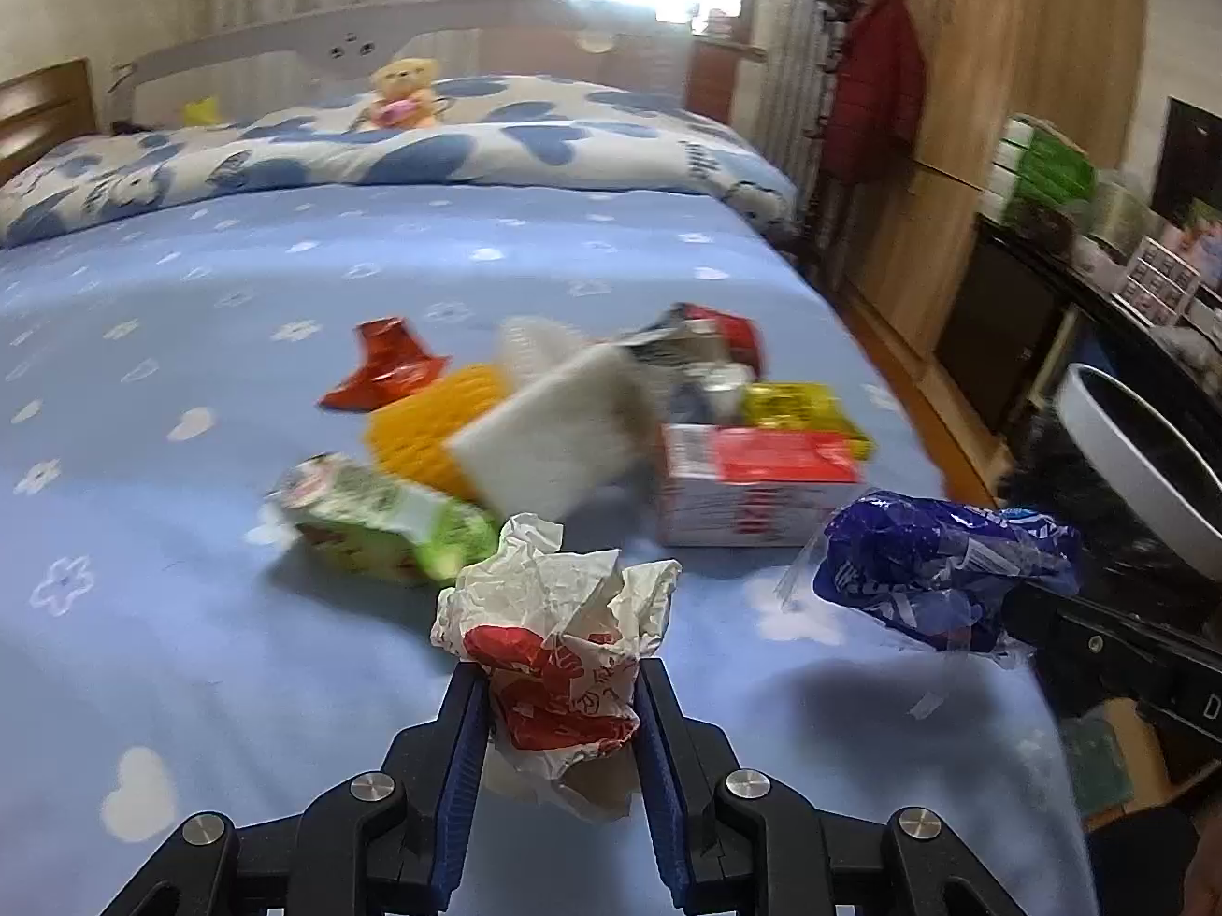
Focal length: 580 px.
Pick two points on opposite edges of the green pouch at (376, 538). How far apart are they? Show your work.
Actual size ≈ 4.6 cm
Endpoints: (363, 573), (400, 479)
Size in the image = √((400 - 363)² + (573 - 479)²) = 101 px
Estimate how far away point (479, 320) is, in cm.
47.8
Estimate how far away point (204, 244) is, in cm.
65.8
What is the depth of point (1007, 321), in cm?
108.9
